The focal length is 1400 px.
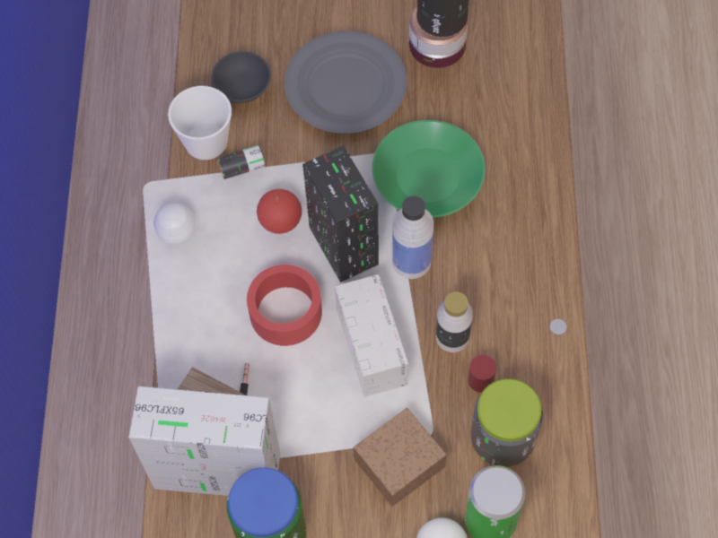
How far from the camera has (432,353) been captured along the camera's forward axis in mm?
1870

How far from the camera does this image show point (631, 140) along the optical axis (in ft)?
9.373

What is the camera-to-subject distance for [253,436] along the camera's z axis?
1611 millimetres

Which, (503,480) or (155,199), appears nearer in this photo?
(503,480)

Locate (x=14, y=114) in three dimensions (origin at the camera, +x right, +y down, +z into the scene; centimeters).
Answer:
(-59.5, -26.8, 241.1)

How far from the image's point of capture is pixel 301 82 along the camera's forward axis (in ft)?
6.738

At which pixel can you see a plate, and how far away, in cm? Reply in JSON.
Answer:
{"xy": [345, 82], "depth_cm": 206.1}

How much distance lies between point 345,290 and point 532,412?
0.976 feet

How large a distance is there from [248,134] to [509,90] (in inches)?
15.33

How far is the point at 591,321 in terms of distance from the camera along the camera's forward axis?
2679mm

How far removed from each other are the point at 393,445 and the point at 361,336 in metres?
0.147

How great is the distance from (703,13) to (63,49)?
1350 mm

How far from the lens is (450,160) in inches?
78.63

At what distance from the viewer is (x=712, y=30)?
2.974 meters

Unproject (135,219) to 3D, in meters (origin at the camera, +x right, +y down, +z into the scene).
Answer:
(-0.449, -0.100, 2.796)

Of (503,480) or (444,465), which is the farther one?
(444,465)

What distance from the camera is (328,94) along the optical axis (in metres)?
2.051

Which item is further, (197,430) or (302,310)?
(302,310)
